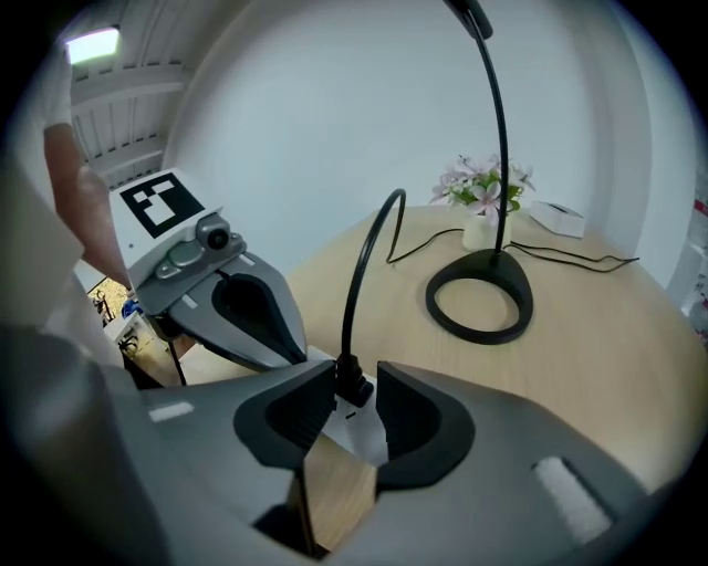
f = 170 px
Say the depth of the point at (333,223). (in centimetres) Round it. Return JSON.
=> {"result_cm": 106}
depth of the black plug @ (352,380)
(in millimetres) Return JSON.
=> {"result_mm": 105}
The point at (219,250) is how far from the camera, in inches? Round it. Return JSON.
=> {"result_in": 4}
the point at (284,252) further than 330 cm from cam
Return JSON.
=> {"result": false}
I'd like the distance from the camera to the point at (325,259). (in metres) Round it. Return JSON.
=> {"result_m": 0.42}
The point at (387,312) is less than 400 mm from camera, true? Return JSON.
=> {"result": true}
